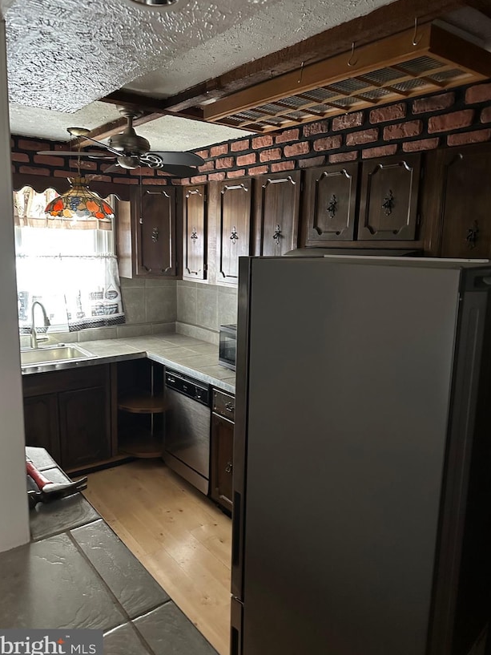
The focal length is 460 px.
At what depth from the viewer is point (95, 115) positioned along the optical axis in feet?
7.79

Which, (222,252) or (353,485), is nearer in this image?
(353,485)

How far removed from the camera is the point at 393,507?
104 cm

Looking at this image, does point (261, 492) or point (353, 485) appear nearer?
point (353, 485)

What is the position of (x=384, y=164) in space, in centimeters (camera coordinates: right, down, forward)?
(61, -71, 200)

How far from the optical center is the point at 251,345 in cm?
134

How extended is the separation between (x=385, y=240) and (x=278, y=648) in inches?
61.3

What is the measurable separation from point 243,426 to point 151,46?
3.39ft

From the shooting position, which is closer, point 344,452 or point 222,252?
point 344,452

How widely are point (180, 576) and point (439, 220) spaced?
214cm

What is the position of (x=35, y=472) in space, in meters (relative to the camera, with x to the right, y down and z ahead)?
(-0.62, 0.43, 1.36)

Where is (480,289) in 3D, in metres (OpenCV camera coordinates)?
(0.48, -0.08, 0.94)

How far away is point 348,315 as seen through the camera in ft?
3.53

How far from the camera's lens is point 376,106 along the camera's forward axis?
202 centimetres

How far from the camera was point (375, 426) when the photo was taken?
105cm

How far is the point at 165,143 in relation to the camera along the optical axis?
10.5ft

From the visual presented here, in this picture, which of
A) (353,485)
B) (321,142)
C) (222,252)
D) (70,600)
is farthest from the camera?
(222,252)

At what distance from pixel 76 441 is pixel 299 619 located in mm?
2492

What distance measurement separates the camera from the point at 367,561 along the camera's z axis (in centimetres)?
111

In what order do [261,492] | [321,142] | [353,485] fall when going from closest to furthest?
1. [353,485]
2. [261,492]
3. [321,142]

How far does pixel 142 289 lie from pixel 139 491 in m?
1.68

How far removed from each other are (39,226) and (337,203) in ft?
7.57

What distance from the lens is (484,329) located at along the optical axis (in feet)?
3.14
